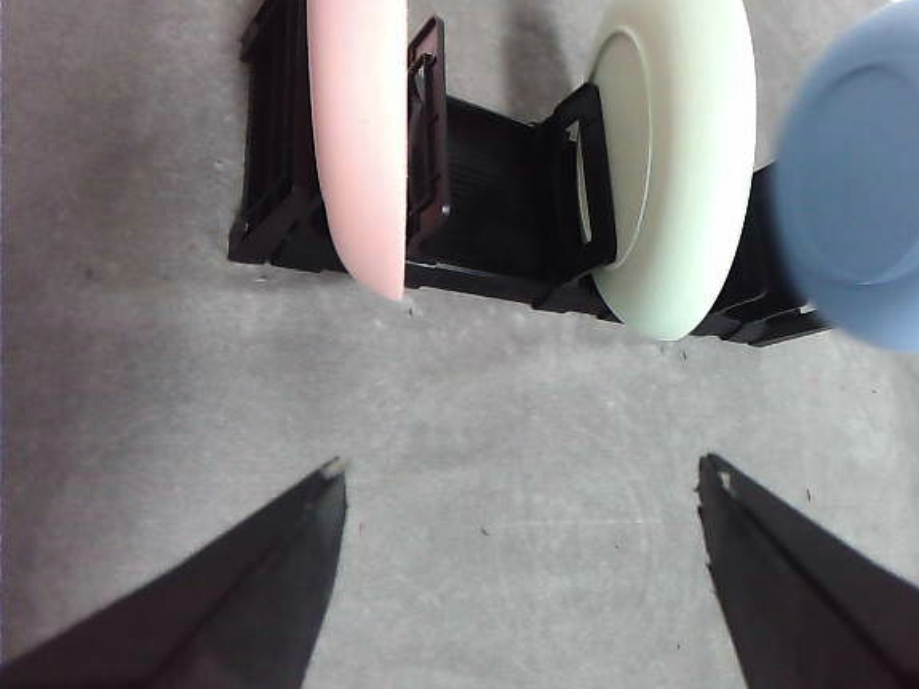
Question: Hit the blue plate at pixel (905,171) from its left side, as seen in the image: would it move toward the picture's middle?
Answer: no

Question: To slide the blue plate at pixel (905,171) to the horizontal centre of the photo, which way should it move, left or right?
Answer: left

